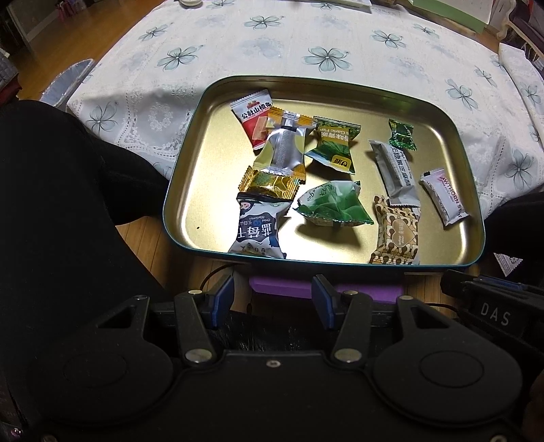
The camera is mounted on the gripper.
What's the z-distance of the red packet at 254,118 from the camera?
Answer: roughly 266 mm
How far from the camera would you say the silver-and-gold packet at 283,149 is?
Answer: roughly 239 mm
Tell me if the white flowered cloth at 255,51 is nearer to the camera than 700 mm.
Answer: yes
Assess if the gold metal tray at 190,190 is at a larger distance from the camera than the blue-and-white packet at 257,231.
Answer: yes
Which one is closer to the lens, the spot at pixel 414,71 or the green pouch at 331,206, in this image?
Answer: the green pouch at 331,206
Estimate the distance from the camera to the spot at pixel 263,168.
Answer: roughly 238 mm
